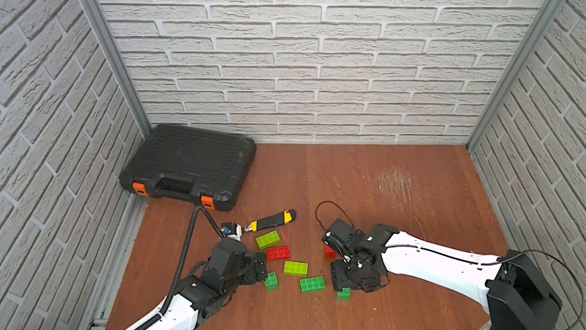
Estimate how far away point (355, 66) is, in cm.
104.1
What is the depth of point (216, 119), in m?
1.196
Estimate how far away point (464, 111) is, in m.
1.167
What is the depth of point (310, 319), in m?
0.847
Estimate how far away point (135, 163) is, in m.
1.068
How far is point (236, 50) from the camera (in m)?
0.992
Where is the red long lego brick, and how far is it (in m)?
(272, 253), 0.940 m
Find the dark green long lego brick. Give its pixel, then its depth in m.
(311, 285), 0.886 m
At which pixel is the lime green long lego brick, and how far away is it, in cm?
(267, 240), 96.9 cm
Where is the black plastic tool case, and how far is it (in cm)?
(211, 169), 105.7 cm
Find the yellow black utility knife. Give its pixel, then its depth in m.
(286, 216), 1.023 m
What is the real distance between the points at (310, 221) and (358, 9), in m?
0.615
